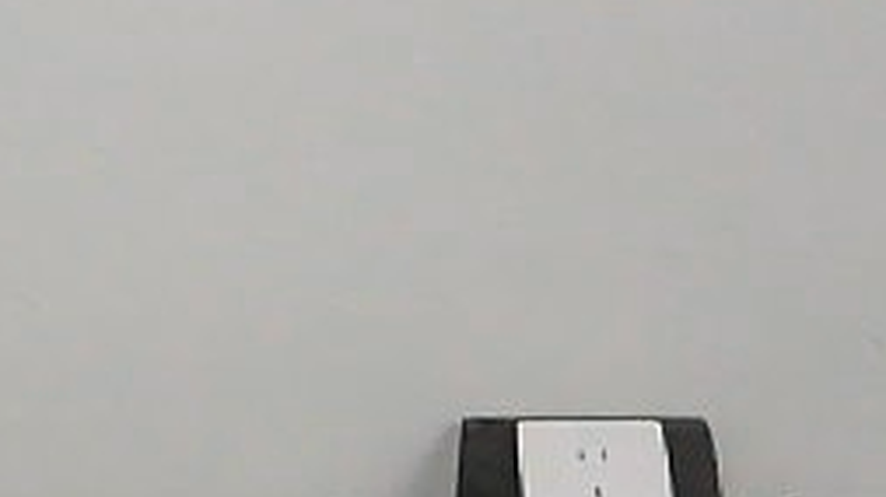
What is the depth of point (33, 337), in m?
0.998
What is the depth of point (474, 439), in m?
1.019
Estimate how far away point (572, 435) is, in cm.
100.1
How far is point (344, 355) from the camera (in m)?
1.012
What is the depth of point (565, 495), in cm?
97.5
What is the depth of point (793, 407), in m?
1.026
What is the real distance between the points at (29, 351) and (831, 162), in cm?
46.8
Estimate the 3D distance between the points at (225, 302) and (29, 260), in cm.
11.4
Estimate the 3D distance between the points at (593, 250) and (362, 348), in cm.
14.5
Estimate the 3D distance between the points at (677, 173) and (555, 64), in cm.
9.5
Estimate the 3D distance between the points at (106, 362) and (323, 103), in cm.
20.0
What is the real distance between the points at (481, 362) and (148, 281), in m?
0.200
